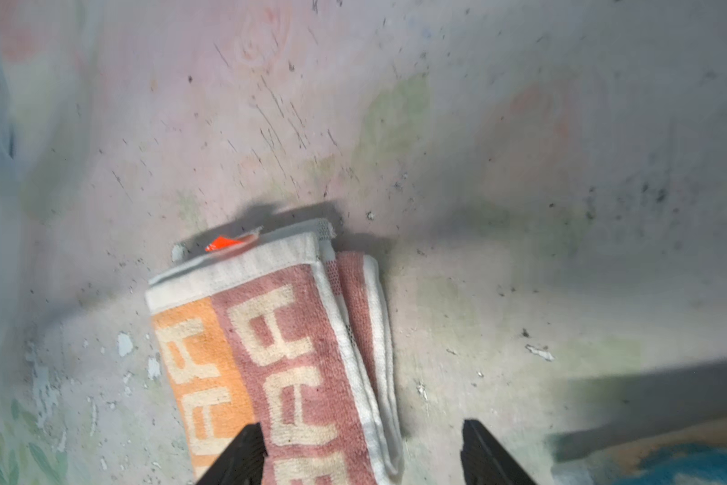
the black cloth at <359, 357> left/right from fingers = can't see any black cloth
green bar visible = nope
